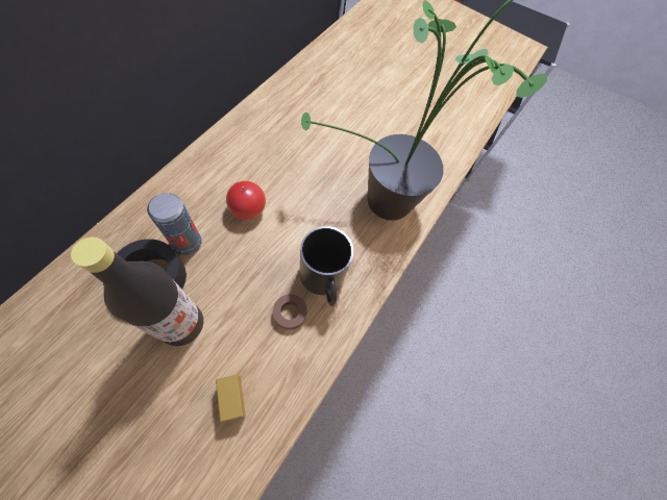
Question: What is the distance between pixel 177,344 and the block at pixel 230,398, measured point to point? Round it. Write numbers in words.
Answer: thirteen centimetres

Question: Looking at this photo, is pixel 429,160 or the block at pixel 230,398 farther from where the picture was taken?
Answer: pixel 429,160

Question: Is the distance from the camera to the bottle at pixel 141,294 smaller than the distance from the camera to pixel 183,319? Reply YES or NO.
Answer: YES

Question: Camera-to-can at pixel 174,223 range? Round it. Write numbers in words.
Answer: fifty-five centimetres

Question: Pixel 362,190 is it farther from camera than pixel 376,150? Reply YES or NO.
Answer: YES

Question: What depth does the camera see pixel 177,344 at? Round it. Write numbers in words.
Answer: fifty-eight centimetres

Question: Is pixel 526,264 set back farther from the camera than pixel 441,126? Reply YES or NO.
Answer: YES

